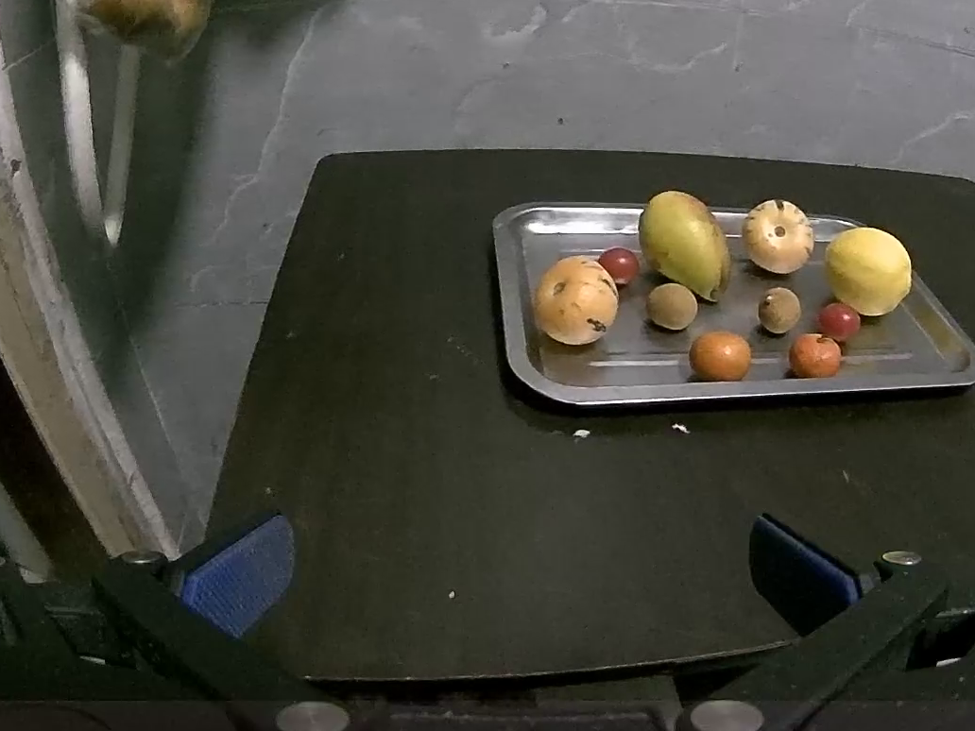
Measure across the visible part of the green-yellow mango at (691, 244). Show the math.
Physical span ≈ 6.1 cm
Edge pixels: (640, 216), (730, 266)
Span in the image = √((730 - 640)² + (266 - 216)²) = 103 px
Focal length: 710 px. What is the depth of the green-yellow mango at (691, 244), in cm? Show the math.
Depth = focal length · physical span / span in the image = 710 · 6.1 / 103 = 42.0 cm
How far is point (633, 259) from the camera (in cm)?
41.4
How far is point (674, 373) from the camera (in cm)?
36.3
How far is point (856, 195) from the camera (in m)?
0.569
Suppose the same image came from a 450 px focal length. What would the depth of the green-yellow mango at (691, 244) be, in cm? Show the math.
Depth = focal length · physical span / span in the image = 450 · 6.1 / 103 = 26.7 cm
